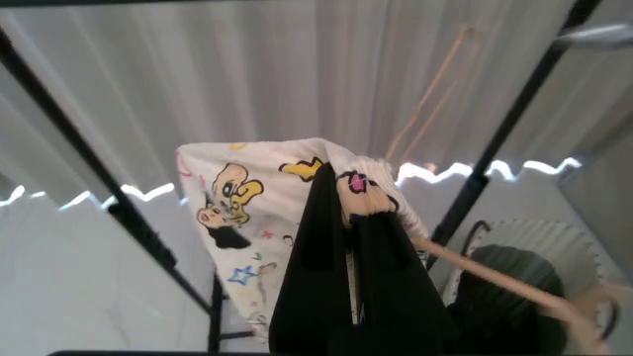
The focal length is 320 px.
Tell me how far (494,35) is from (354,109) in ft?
1.620

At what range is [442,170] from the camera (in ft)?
4.956

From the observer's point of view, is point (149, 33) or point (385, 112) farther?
point (385, 112)

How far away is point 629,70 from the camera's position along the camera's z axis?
112.6 centimetres

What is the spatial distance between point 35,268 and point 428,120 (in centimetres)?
166.3

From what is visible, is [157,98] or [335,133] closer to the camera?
[157,98]

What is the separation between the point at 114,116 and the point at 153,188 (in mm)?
414

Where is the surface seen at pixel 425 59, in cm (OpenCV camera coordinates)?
(36.5, -38.9, 104.3)

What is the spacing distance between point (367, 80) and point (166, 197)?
102.8 centimetres

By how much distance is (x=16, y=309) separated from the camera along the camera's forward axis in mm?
1177

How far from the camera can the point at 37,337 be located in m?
1.120

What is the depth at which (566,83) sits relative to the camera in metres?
1.156

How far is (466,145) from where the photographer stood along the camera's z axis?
4.566ft

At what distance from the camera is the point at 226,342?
1121 mm

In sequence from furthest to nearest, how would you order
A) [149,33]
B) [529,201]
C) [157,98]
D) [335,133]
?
[529,201], [335,133], [157,98], [149,33]

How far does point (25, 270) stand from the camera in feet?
4.132

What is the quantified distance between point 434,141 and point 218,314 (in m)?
1.102

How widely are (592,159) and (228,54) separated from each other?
1617mm

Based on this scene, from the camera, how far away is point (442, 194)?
4.939ft

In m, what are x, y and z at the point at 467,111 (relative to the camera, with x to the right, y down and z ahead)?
(0.594, -0.263, 1.238)

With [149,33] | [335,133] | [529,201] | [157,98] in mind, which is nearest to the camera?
[149,33]

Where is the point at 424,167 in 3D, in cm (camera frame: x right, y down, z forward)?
(51.6, -5.3, 149.6)

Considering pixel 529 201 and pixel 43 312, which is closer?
pixel 43 312
